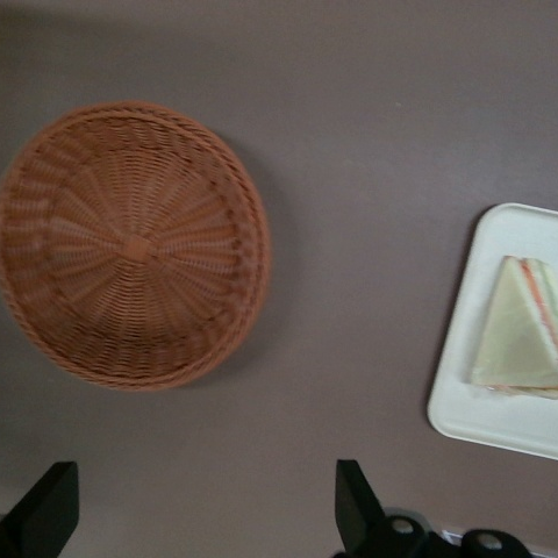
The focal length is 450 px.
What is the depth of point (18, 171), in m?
0.452
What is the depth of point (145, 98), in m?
0.484
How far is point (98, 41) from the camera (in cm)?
48.0
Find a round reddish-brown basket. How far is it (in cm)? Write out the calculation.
Location: (133, 250)
Edges: (116, 102), (145, 389)
Span in the image = √((145 − 116)² + (389 − 102)²) = 288 px
Actual span ≈ 29.1 cm
Depth = focal length × actual span ÷ span in the image = 450 × 29.1 ÷ 288 = 45.5 cm
